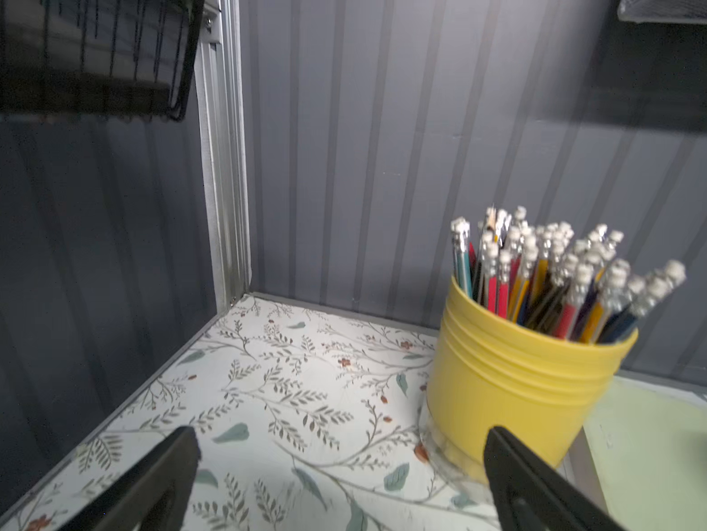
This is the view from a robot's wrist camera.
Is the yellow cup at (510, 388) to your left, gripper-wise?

no

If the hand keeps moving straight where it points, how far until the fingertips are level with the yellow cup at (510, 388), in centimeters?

The yellow cup at (510, 388): 7.5 cm.

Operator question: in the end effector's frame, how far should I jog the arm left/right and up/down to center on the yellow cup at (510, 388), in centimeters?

It's 10.7 cm to the right and 5.9 cm down in the gripper's frame.

